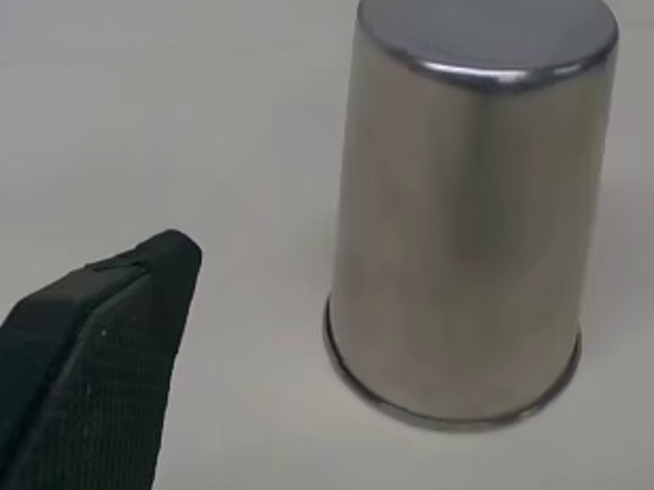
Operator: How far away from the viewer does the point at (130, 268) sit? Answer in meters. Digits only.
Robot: 0.090
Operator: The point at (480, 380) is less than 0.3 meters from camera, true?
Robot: Yes
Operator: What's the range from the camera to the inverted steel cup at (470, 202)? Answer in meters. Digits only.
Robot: 0.165
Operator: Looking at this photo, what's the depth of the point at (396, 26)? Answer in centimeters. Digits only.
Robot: 16.3
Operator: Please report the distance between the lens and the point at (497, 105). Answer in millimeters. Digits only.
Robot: 153
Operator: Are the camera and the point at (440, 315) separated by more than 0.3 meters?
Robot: No
